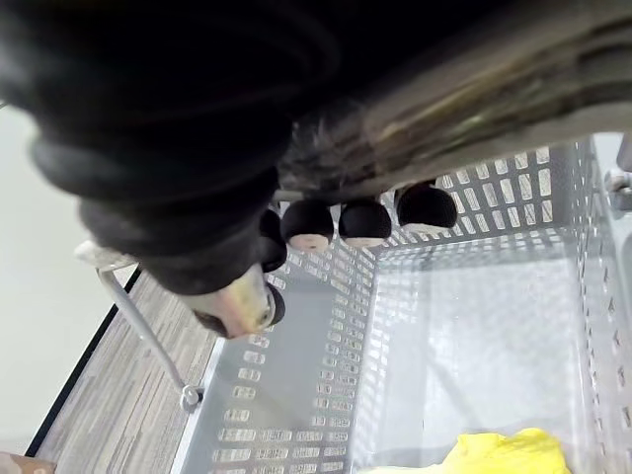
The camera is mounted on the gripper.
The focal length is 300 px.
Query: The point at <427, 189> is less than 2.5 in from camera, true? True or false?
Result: False
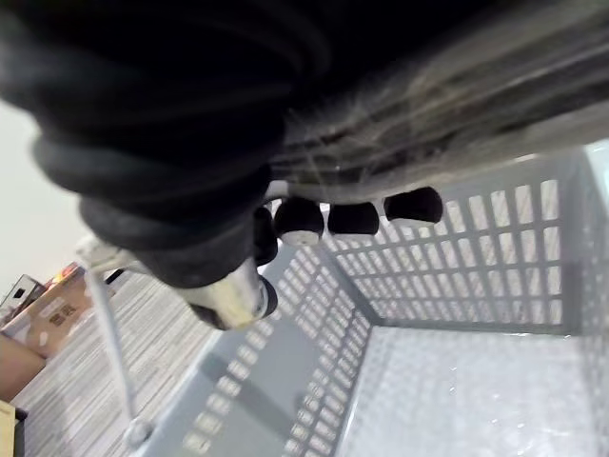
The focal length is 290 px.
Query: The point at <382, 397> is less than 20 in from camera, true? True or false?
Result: True
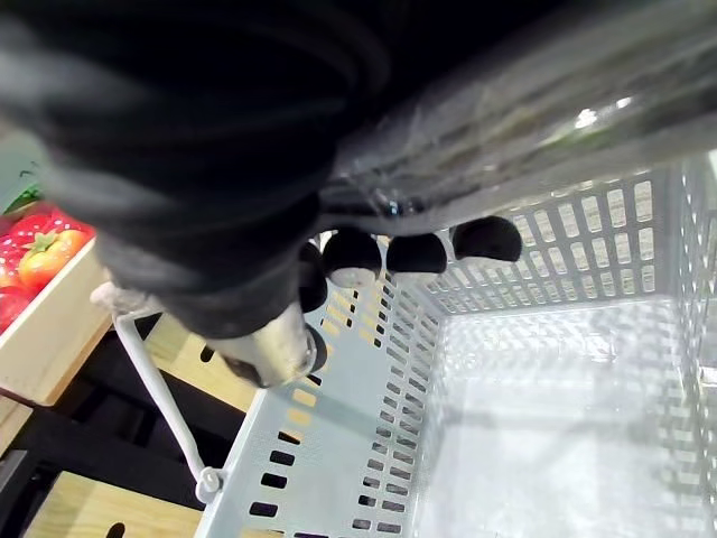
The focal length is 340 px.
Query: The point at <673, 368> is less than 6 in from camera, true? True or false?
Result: False
